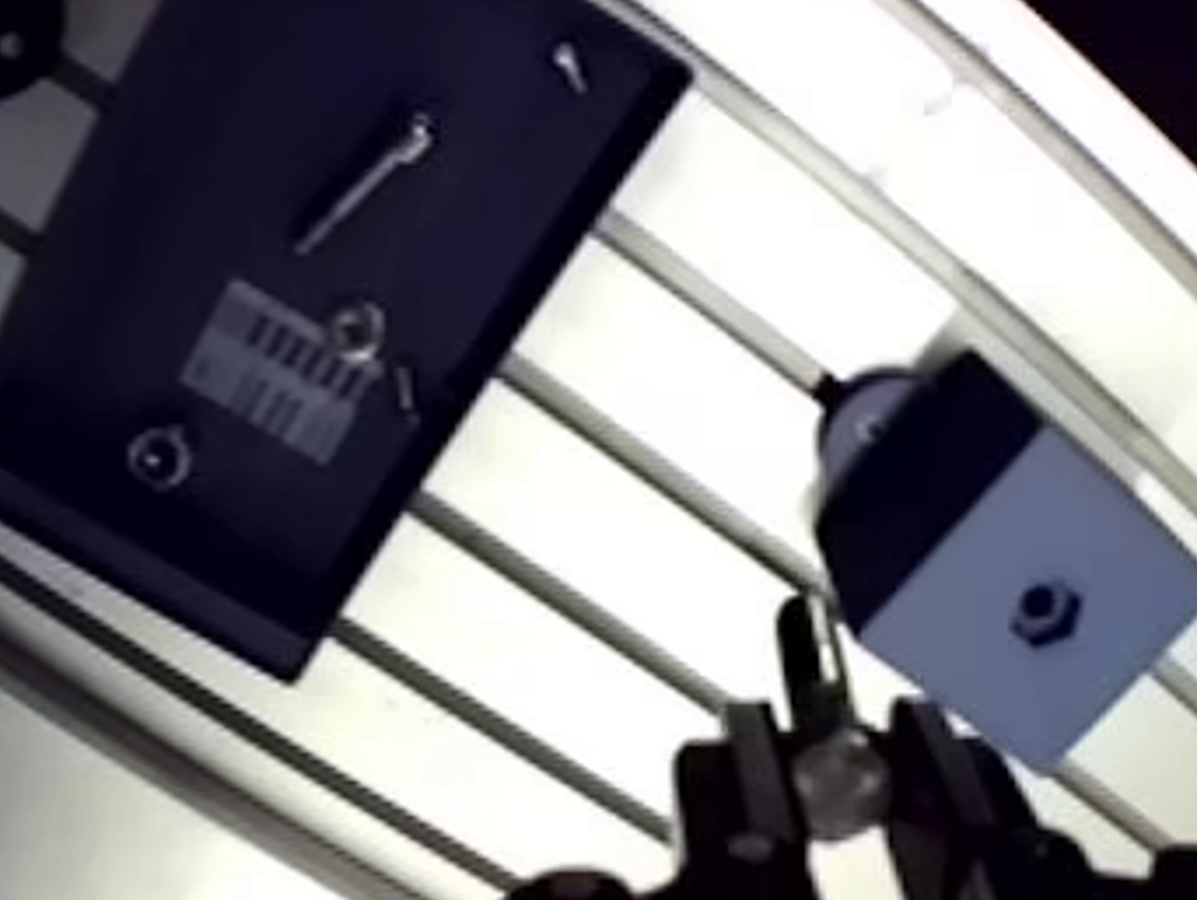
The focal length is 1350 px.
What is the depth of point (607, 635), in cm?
42.3
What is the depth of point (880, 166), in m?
0.35
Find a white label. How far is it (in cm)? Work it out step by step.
Pixel: (271, 376)
Endpoints: (206, 329), (354, 416)
Size in the image = sqrt((354 - 206)^2 + (416 - 329)^2) = 172 px
Actual size ≈ 5.0 cm
Distance = focal length * actual size / size in the image = 1350 * 5.0 / 172 = 39.2 cm
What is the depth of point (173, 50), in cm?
32.6
